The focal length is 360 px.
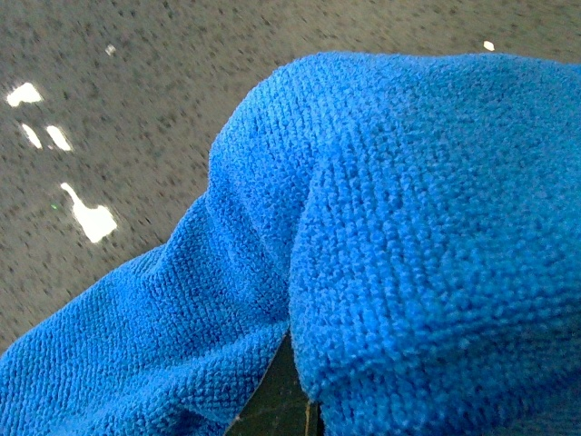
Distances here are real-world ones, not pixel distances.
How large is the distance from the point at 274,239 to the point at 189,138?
9.8 cm

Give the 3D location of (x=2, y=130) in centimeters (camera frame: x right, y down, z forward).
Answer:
(-14.0, -4.5, 17.4)

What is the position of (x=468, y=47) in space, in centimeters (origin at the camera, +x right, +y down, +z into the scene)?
(7.4, -7.3, 14.9)

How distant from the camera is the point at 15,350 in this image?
0.391ft

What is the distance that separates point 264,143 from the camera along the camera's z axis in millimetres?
81

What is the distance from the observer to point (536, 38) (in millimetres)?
146

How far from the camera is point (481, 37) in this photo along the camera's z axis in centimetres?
14.9

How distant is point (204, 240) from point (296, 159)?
0.175 feet

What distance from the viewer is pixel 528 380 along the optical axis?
57mm

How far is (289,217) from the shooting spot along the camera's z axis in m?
0.078

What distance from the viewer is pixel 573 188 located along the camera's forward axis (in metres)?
0.061

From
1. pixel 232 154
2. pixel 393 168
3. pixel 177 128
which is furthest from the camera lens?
pixel 177 128

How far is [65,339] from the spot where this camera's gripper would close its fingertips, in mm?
87

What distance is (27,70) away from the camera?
17.4 cm

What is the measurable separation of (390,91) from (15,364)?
0.137 m

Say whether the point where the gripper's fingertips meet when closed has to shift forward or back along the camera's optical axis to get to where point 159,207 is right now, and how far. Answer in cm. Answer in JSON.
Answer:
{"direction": "forward", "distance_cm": 5.9}

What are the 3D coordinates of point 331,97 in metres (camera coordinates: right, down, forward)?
(0.009, -0.026, 0.076)

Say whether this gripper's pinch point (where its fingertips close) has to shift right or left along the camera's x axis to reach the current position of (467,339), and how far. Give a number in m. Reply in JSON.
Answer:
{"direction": "right", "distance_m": 0.018}

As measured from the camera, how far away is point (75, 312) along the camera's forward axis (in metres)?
0.126

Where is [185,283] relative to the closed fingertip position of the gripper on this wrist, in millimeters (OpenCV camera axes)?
(-40, -3, 12)

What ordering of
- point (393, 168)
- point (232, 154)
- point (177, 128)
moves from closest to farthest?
point (393, 168) < point (232, 154) < point (177, 128)

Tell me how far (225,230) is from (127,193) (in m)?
0.082

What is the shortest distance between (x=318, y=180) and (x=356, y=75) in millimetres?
28

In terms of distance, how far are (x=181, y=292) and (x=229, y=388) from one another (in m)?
0.037

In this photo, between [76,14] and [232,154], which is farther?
[76,14]

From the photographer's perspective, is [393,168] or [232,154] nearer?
[393,168]

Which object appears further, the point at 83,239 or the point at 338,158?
the point at 83,239
